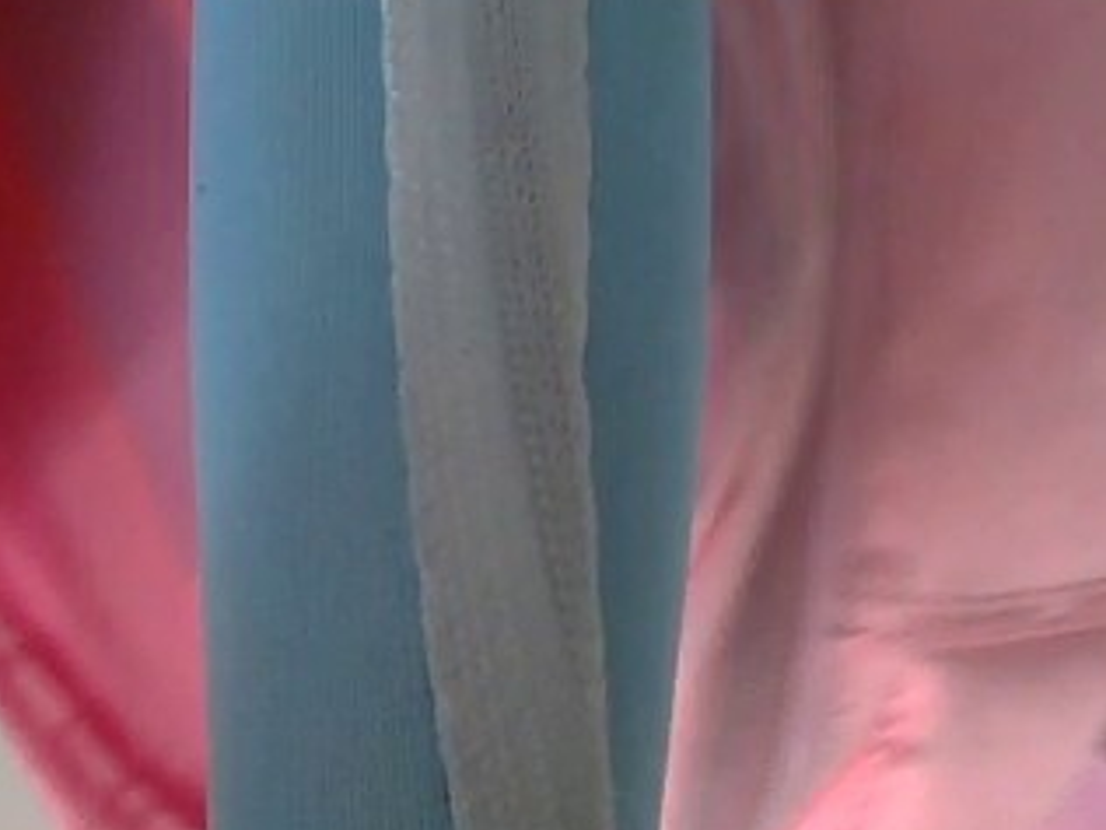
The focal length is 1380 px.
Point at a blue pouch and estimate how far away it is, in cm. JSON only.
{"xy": [348, 432], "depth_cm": 6.5}
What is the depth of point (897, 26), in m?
0.214
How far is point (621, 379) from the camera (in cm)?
7.0
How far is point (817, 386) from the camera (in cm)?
22.0
